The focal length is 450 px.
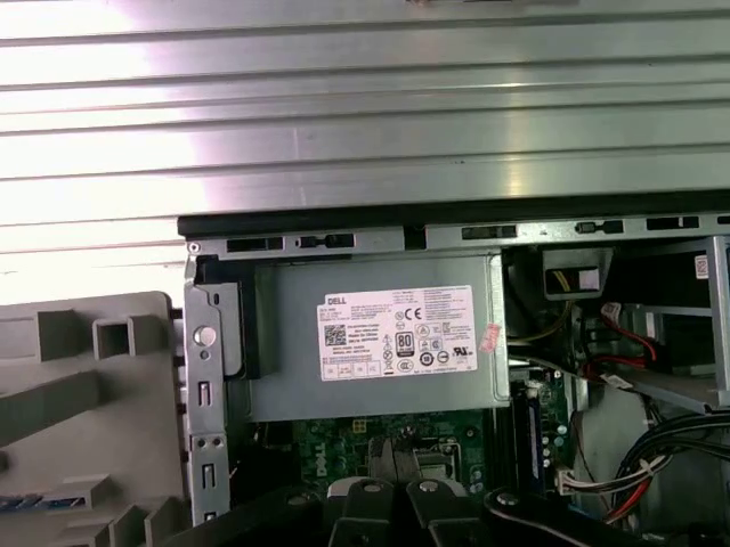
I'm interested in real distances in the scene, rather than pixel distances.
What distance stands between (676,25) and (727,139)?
0.359ft

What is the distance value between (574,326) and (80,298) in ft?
1.35

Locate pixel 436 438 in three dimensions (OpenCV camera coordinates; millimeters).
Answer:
(59, 127, 362)

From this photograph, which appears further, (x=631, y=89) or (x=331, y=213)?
(x=631, y=89)

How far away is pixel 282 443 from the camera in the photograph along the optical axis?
0.30m

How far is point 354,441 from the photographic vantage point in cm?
36.2

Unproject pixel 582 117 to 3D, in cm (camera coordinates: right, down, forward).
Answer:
(19.0, -14.1, 39.0)

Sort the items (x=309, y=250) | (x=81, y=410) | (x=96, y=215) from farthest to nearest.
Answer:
(x=96, y=215)
(x=81, y=410)
(x=309, y=250)

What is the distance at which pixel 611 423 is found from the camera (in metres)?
0.38

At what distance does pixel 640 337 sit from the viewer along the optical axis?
29.7cm

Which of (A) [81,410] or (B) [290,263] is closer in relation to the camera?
(B) [290,263]

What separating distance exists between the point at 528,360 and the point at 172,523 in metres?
0.31

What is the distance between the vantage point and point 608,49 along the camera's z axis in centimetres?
39.1

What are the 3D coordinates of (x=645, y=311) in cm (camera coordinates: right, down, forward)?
(18.2, 2.1, 28.9)

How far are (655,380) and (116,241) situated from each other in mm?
415

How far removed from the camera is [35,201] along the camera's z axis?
37.7 cm

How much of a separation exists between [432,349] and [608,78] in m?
0.32

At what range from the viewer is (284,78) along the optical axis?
384mm

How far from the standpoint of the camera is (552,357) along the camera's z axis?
0.37 m

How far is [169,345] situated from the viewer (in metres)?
0.37

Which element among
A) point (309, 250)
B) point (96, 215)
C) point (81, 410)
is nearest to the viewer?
point (309, 250)

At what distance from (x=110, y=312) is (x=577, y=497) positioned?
1.330 ft

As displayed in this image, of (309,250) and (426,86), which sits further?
(426,86)
